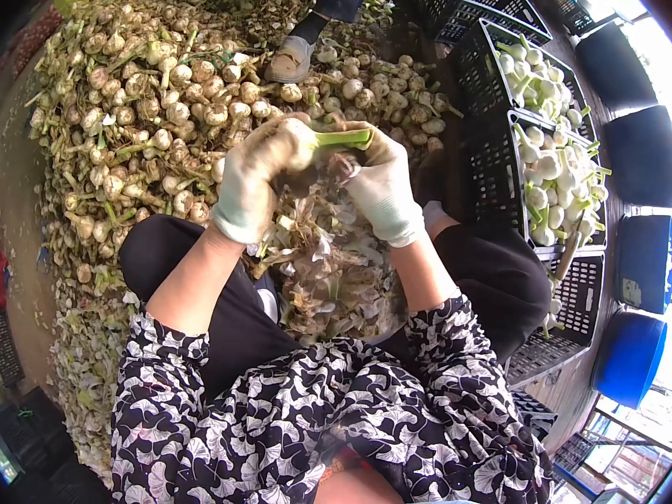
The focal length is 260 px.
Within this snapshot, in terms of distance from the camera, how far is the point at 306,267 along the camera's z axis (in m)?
0.580

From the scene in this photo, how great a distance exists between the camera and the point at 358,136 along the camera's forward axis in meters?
0.219

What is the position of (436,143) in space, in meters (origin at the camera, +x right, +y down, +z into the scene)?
(0.255, -0.279, 0.588)

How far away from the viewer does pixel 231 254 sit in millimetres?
241

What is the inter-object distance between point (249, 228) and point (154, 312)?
0.467ft

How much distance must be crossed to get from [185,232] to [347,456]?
0.292 metres

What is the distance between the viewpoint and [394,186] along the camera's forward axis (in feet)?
0.752

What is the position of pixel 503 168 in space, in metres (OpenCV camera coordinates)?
(0.350, -0.179, 0.441)

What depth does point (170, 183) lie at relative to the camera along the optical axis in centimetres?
51.4

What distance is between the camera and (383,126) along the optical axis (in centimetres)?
61.8

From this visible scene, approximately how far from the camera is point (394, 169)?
22.7cm

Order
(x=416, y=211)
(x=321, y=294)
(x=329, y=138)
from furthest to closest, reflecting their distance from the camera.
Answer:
(x=321, y=294) → (x=416, y=211) → (x=329, y=138)

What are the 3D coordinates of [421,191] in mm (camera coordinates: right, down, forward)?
(213, -152, 613)

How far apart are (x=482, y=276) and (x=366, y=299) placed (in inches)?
12.04

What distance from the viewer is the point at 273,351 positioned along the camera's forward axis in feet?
1.161

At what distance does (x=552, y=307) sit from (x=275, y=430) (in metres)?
0.832

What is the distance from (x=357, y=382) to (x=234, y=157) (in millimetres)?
258

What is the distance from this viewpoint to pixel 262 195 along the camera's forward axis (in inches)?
8.40

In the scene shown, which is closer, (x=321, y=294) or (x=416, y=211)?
(x=416, y=211)

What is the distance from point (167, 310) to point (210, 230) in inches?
3.83

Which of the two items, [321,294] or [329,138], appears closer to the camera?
[329,138]

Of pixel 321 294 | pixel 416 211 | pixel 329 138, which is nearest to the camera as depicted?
pixel 329 138
